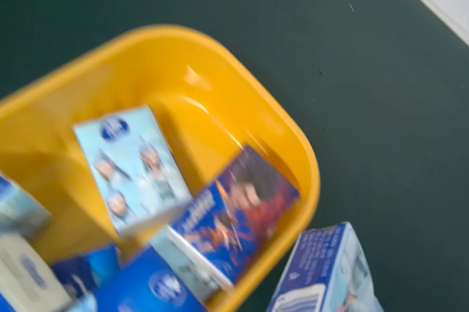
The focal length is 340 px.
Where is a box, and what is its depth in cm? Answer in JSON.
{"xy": [142, 186], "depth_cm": 24.0}
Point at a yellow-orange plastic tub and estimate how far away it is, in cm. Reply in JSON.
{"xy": [166, 68], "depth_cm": 26.7}
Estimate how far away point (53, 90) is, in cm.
20.7
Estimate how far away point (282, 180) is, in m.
0.24
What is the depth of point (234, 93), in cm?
27.1
